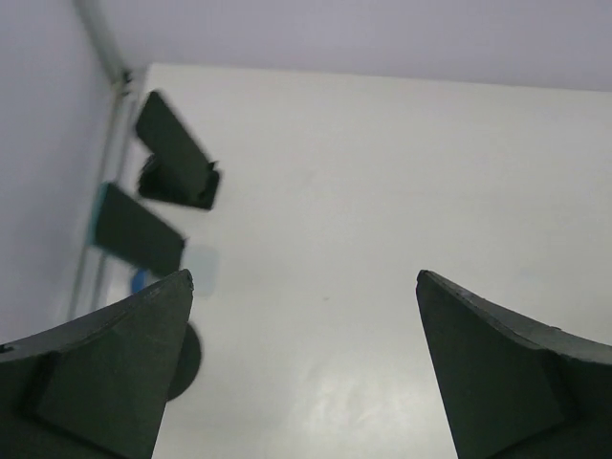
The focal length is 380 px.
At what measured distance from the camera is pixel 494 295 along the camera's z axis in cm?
54.9

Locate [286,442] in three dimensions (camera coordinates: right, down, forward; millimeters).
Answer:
(-26, 246, 444)

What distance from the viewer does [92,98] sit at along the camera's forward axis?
0.60 m

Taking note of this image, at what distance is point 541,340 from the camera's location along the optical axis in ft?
0.26

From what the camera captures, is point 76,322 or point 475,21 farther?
point 475,21

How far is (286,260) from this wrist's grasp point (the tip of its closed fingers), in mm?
387

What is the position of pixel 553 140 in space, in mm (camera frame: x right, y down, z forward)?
(453, -176, 687)

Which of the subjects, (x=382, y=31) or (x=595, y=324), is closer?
(x=595, y=324)

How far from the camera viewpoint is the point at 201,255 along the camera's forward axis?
52.3cm

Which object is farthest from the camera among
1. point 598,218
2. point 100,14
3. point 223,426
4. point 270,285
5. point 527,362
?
point 598,218

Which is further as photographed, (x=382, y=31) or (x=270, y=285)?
(x=382, y=31)

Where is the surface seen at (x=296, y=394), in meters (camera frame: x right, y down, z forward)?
(-0.014, 0.198, 0.466)

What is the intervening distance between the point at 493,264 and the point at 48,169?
0.64 meters

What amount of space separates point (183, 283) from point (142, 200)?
460 millimetres

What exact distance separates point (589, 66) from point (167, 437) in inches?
36.47

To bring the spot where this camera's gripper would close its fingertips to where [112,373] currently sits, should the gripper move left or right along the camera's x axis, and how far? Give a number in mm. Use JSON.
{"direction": "left", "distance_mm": 46}

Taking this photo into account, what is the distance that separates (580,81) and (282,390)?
0.80m

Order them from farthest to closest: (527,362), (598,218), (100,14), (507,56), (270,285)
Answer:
1. (507,56)
2. (598,218)
3. (100,14)
4. (270,285)
5. (527,362)

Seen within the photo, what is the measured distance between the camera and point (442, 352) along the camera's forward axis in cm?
12.2

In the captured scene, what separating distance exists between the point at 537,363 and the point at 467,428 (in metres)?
0.04

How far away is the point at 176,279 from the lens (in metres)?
0.13

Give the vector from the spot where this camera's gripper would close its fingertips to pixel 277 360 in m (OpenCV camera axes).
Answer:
(-0.037, 0.143, 0.330)

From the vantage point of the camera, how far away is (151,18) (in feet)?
1.94

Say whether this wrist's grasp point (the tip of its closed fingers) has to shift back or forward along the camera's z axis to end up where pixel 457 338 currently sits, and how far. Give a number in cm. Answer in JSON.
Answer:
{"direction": "back", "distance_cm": 4.0}

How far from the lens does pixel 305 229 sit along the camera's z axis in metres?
0.56

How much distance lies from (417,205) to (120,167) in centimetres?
47.1

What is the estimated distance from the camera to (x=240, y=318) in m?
0.50
